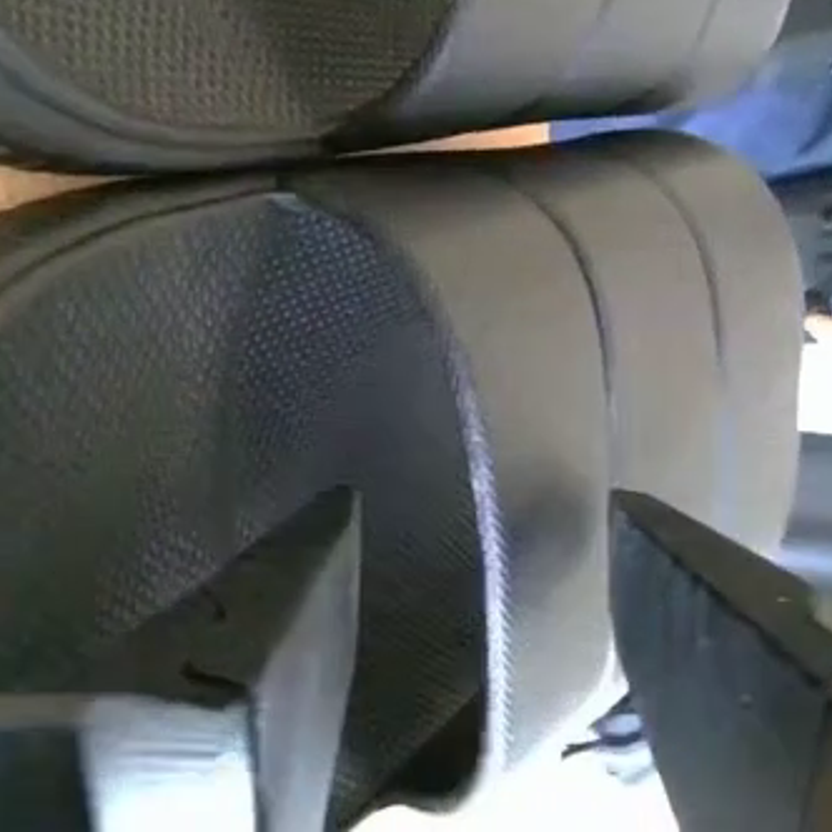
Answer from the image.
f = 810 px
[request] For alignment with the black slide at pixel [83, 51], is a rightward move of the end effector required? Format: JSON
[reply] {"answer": false}
